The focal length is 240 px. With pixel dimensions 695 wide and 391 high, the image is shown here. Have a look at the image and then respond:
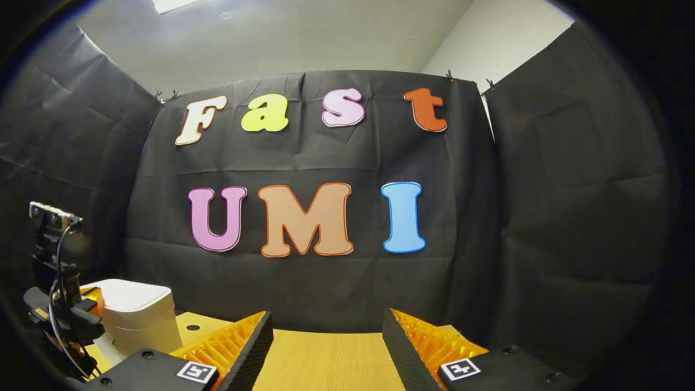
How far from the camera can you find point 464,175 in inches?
34.92

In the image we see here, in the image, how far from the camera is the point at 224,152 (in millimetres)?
947

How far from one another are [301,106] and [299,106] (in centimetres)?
1.0

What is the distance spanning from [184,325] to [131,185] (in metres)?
0.969

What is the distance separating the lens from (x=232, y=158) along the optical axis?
3.061 feet

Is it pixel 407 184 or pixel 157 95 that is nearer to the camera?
pixel 407 184

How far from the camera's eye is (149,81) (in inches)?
71.65

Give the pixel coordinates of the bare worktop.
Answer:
(327, 378)

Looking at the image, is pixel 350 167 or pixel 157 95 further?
pixel 157 95

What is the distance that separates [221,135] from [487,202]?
123.0cm

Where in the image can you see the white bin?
[134, 313]

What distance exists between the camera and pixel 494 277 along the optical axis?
80.1 centimetres

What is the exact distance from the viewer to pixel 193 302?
2.455 ft

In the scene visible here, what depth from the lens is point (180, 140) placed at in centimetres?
100.3

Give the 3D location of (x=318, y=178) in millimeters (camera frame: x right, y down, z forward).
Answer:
(-106, -75, 894)

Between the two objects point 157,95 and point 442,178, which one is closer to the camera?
point 442,178

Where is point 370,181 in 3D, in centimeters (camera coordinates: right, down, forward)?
(8.8, -6.2, 89.3)

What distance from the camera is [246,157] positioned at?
0.931 metres

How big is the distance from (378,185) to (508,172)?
60.6 centimetres
